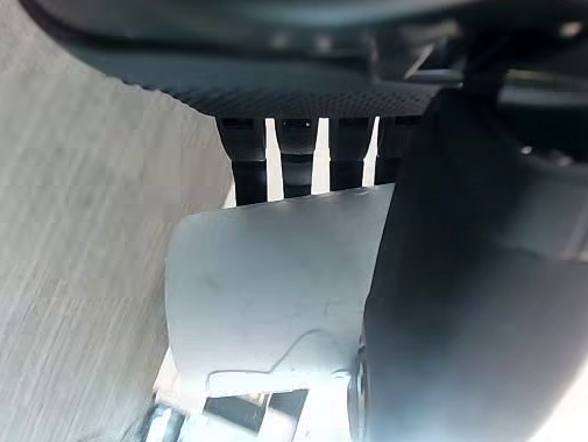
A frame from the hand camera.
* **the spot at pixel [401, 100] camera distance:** 0.066 m
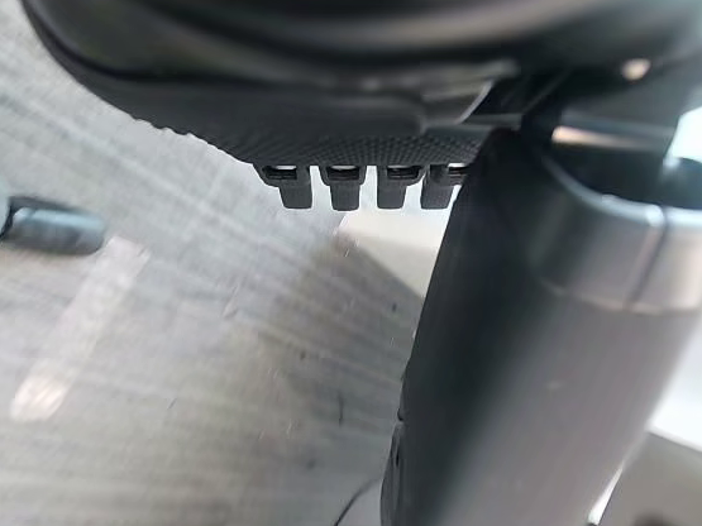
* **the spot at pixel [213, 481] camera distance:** 0.791 m
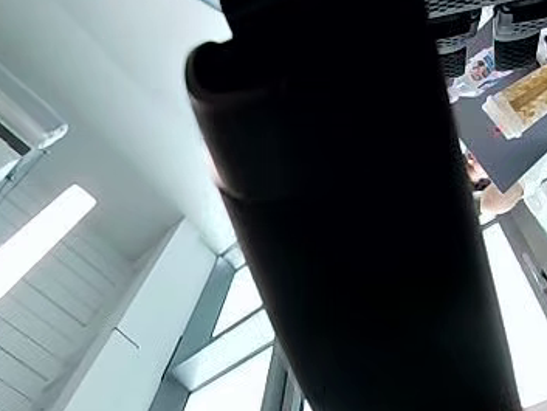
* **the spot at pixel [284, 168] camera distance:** 0.049 m
